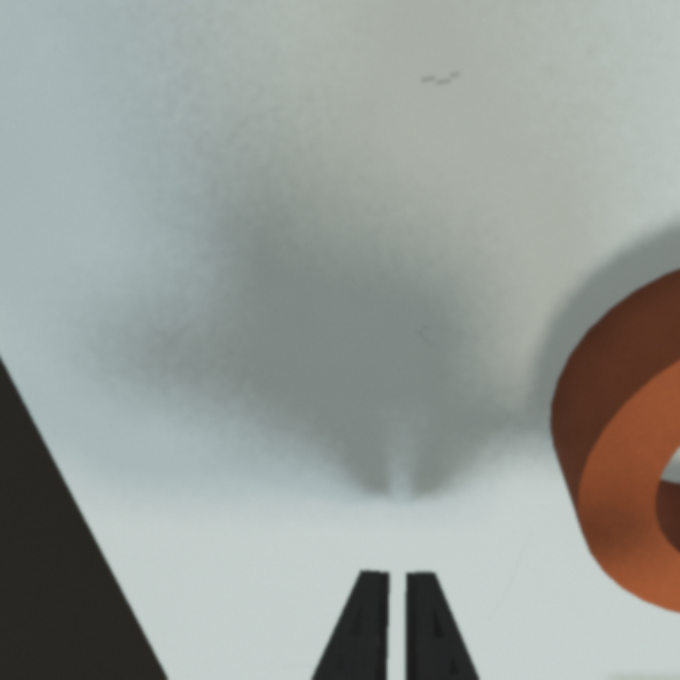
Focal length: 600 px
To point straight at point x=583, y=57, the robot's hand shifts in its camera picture up.
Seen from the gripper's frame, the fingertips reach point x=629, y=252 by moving 1in right, 2in up and 1in forward.
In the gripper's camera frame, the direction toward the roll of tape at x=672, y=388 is up.
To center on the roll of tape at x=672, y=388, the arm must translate right.
